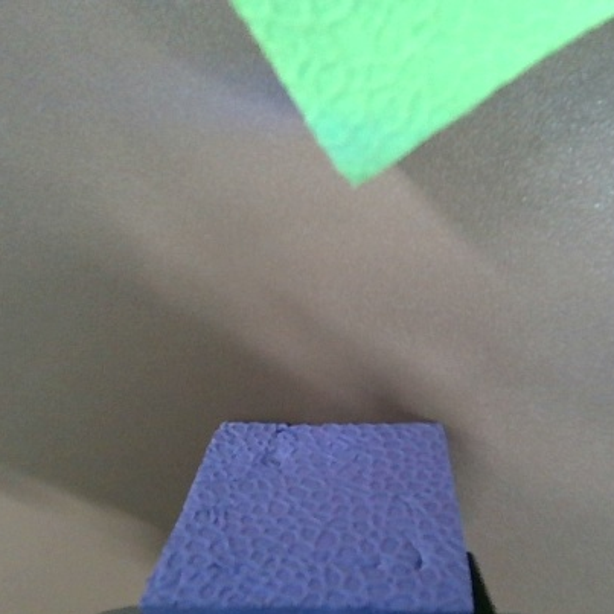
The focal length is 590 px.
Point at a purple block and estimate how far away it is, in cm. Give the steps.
Pixel: (307, 602)
Opposite edges: (151, 577), (468, 577)
Apparent span = 468 − 151 = 317 px
Actual span ≈ 5.9 cm
Distance = focal length × actual span / apparent span = 590 × 5.9 / 317 = 11.0 cm
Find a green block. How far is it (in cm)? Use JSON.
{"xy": [378, 72], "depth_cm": 7.0}
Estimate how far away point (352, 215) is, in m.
0.132
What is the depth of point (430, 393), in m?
0.151
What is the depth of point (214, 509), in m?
0.125
